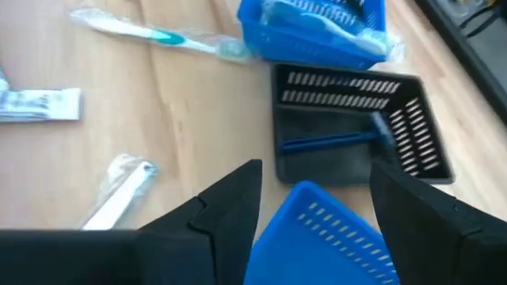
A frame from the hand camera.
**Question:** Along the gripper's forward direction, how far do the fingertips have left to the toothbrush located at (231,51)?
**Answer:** Approximately 9.3 inches

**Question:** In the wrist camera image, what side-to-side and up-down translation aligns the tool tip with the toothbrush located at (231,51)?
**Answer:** Left: 3.1 inches and up: 0.4 inches

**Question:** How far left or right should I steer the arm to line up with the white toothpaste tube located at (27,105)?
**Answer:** Left: 8.6 inches

